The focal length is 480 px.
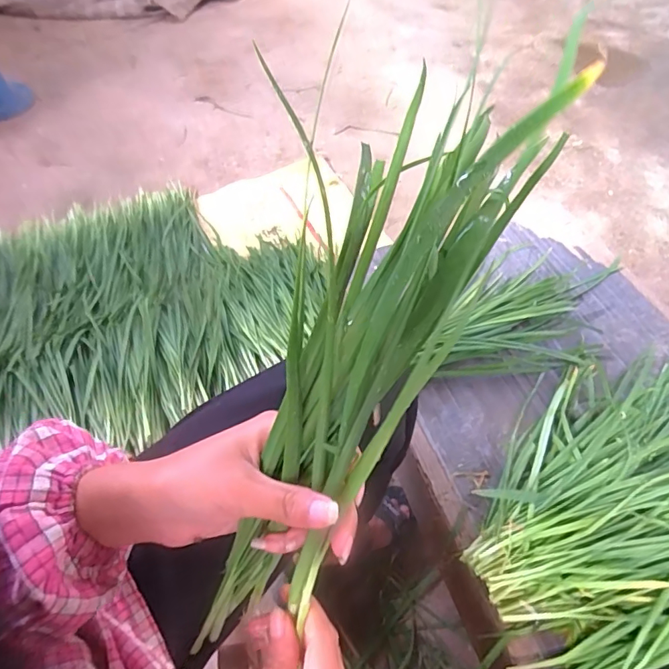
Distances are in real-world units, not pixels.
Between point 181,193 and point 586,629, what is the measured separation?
1165 mm

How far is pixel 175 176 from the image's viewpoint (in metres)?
1.291

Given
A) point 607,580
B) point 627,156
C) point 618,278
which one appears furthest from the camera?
point 627,156

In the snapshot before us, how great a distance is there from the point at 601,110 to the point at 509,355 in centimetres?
133.6

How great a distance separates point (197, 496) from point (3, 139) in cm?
157.8

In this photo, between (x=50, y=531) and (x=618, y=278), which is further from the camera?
(x=618, y=278)

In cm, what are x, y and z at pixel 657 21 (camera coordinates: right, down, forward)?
(143.1, -138.8, 193.2)

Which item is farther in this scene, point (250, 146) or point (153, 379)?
point (250, 146)

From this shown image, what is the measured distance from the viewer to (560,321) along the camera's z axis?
2.008ft

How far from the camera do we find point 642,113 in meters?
1.437

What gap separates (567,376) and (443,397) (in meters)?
0.150

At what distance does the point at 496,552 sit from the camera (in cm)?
41.0

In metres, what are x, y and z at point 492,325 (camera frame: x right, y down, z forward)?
(0.200, -0.012, 0.588)

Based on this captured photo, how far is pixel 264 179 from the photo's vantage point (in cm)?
126.3

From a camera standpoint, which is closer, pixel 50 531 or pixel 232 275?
pixel 50 531

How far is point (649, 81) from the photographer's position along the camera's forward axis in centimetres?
157.2

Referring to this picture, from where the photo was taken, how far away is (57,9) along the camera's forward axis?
2.151 meters

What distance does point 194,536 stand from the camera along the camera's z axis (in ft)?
0.839

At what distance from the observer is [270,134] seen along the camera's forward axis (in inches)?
55.55

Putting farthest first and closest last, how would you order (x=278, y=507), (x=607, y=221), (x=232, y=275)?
(x=607, y=221) > (x=232, y=275) > (x=278, y=507)

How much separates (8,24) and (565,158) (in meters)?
2.353

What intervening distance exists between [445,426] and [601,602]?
206 mm

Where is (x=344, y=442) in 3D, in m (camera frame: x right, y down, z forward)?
(0.006, 0.049, 0.223)
